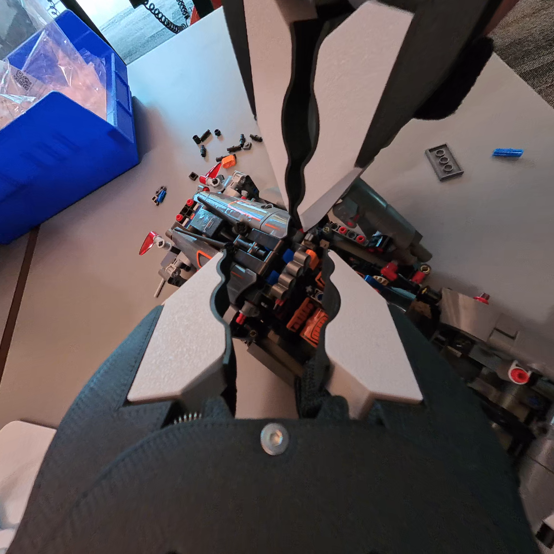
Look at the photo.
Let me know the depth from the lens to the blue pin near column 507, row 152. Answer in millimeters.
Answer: around 169mm
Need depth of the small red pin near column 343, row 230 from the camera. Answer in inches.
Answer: around 6.0in
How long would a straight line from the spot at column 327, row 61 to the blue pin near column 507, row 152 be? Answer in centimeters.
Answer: around 18.0cm
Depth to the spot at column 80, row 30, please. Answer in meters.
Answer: around 0.330m
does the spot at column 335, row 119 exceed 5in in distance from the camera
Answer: no
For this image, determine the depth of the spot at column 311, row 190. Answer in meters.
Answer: around 0.114m
